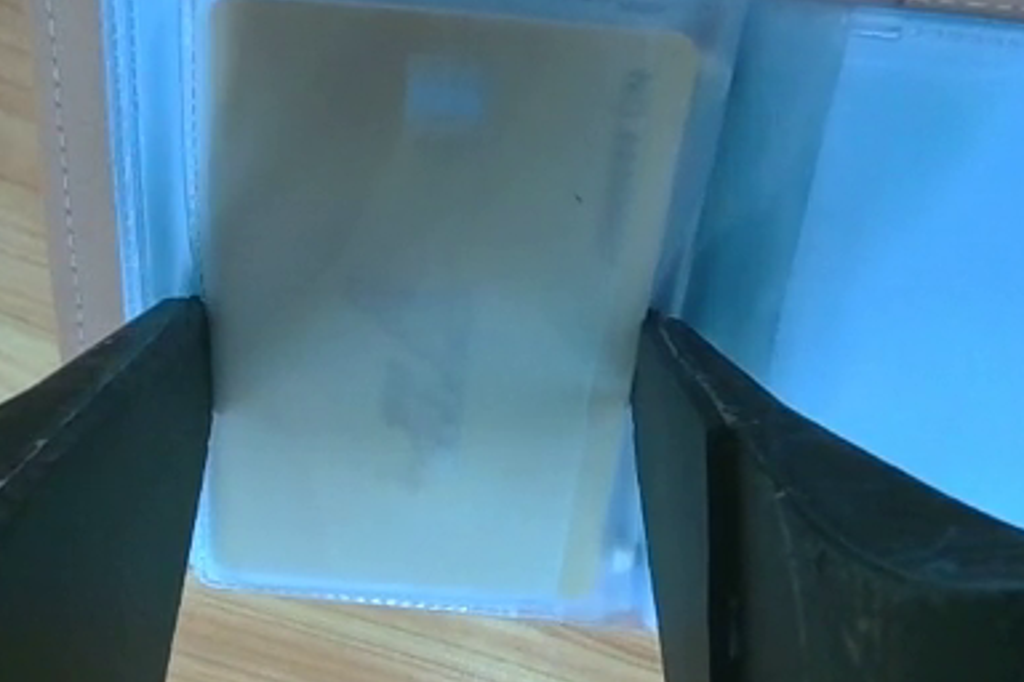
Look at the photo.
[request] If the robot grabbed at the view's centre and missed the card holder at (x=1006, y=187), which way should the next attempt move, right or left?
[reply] right
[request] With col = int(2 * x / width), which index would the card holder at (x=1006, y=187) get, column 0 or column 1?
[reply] column 1
